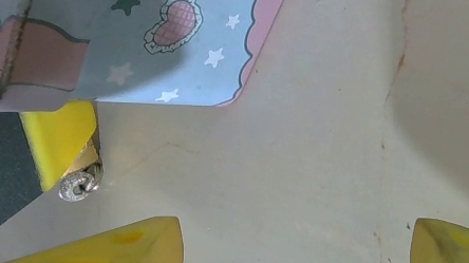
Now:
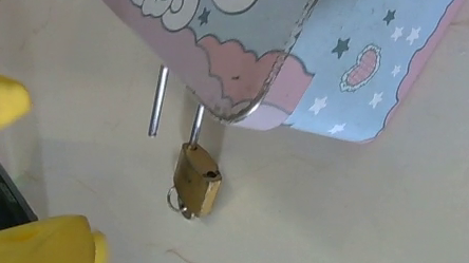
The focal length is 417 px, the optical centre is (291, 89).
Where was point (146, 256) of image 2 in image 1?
hidden
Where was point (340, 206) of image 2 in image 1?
[210, 178]
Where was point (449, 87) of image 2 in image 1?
[304, 35]
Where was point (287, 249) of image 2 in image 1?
hidden
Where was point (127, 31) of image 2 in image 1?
out of view
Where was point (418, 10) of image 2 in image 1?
out of view
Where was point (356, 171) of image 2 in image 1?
[222, 139]
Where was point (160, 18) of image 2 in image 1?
out of view
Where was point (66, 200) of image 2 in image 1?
out of view
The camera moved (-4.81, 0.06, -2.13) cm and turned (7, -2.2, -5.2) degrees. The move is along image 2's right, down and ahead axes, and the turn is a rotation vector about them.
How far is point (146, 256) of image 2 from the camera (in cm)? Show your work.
Same point in image 1: hidden, so can't triangulate
Depth ≈ 24.6 cm
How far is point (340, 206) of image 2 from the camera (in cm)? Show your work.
Same point in image 1: (210, 178)
Lens distortion: small
Corrected for the turn = (210, 178) rotated by (-7, 2.2, 5.2) degrees = (214, 225)
Disparity in x = 214 − 340 = -126 px
Pixels from centre = 214 − 291 = -77 px
Depth = (focal length × move right − pixels from centre × move ahead) / disparity = (417 × (-4.81) − (-77) × (-2.13)) / (-126) = (-2005.77 − 164.01) / (-126) = -2169.78 / (-126) = 17.2 cm
